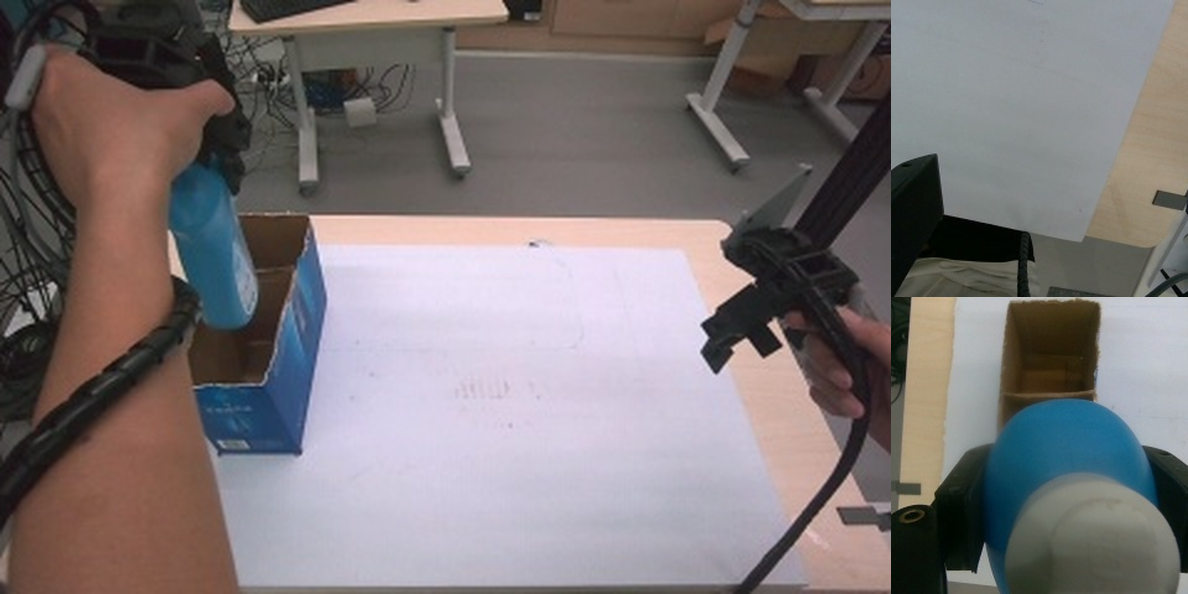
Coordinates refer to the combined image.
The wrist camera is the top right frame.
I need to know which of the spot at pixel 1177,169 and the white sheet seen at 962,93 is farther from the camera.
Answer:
The spot at pixel 1177,169 is the more distant one.
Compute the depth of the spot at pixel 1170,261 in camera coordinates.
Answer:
Its depth is about 138.7 centimetres.
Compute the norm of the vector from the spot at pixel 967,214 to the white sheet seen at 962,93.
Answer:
Estimated: 16.4 centimetres.
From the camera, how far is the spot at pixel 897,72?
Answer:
Around 31.2 centimetres.
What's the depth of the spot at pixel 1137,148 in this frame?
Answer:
I'd say 37.9 centimetres.
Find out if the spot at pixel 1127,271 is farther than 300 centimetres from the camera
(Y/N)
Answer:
N
